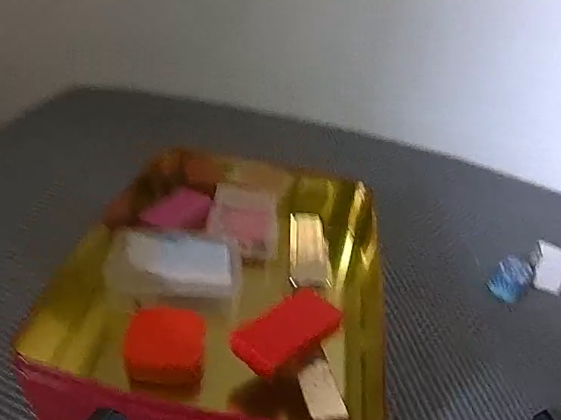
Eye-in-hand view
Prompt: depth of the red block at x=293, y=329
(Unit: cm) Roughly is fine. Number only.
Response: 26

Prompt: narrower than 5.5 cm, the red block at x=293, y=329? True or false?
Response: True.

Prompt: i need the depth for the orange block at x=162, y=345
(Unit: cm) Roughly is fine. Number only.
Response: 25

